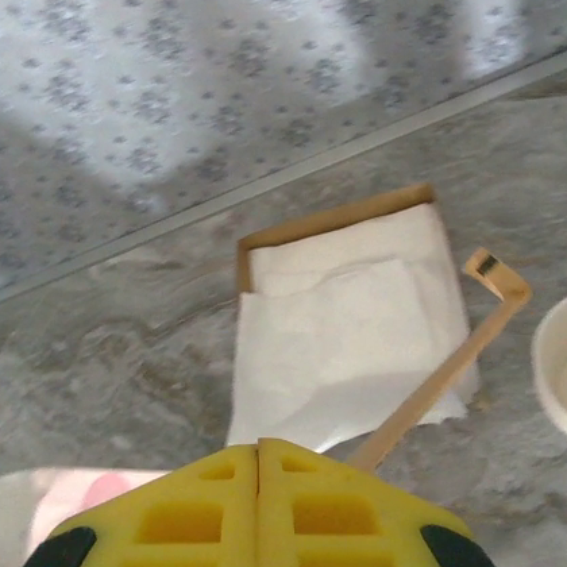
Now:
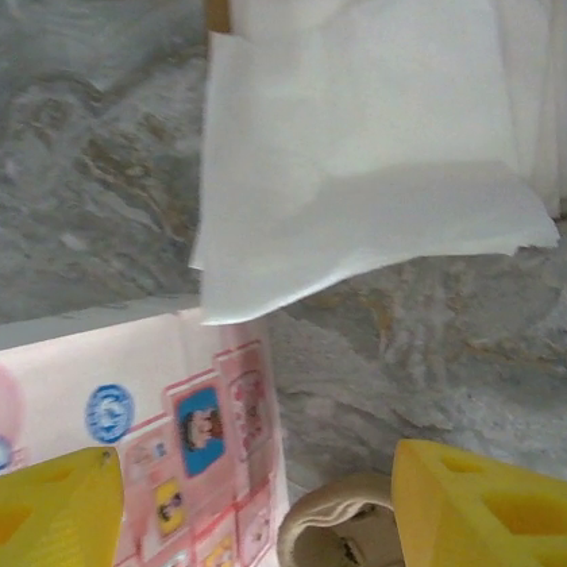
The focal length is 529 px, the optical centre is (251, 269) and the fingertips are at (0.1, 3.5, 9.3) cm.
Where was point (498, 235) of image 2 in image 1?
[431, 411]
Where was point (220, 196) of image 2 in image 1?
[247, 397]
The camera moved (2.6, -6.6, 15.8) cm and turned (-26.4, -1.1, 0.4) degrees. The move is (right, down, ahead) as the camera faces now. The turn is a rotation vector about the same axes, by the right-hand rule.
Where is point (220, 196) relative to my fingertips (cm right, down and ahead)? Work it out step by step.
Match in image 1: (247, 397)
Lens distortion: small
With the camera's turn undone = (247, 397) rotated by (26.4, 1.1, -0.4) degrees = (257, 149)
Shift in y = 149 - 196 = -47 px
Pixels from centre = 149 - 269 = -120 px
Depth = (focal length * move down - pixels from centre * move ahead) / shift = (529 * (-6.6) - (-120) * 15.8) / (-47) = (-3491.4 - (-1896)) / (-47) = -1595.4 / (-47) = 33.9 cm
Right of the camera = (x - centre x) * depth / focal length = (220 - 251) * 33.9 / 529 = -2.0 cm
Down from the camera = (y - centre y) * depth / focal length = (196 - 269) * 33.9 / 529 = -4.7 cm
Offset = (right, down, depth) - fingertips = (-2.0, -4.7, 33.9) - (0.1, 3.5, 9.3) = (-2.1, -8.2, 24.6) cm
Between the fingers? no
